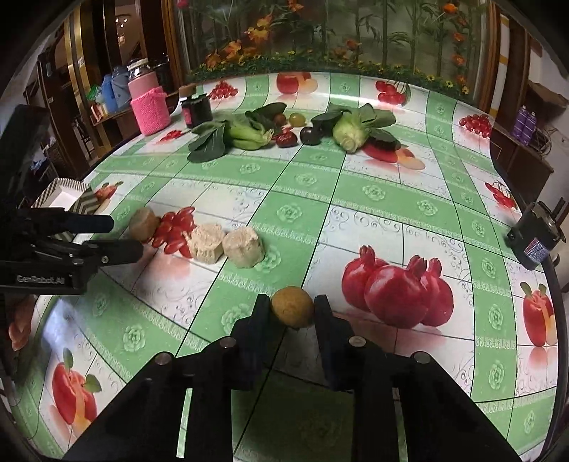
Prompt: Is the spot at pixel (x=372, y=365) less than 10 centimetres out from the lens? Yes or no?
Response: Yes.

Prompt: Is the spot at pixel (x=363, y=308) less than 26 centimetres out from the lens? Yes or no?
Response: Yes.

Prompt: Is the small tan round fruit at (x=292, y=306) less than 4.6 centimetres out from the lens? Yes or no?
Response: No.

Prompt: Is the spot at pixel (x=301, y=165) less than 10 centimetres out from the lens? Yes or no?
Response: No.

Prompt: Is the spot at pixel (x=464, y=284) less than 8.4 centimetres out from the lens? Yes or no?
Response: No.

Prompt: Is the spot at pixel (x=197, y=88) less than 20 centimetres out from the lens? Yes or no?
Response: No.

